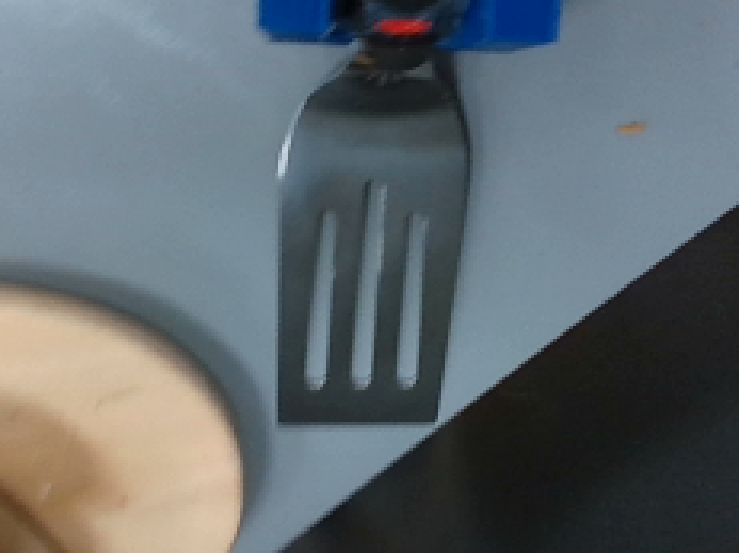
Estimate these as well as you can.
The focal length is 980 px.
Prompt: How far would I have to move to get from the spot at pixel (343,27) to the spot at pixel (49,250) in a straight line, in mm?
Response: 96 millimetres

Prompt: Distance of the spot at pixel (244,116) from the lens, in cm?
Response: 21.5 centimetres from the camera.

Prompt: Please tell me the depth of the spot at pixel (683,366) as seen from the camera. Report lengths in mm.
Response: Looks like 440 millimetres.

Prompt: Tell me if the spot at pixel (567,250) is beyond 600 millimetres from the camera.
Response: nope

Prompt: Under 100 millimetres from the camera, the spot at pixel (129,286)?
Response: nope

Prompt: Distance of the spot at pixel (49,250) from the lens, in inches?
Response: It's roughly 8.9 inches from the lens.

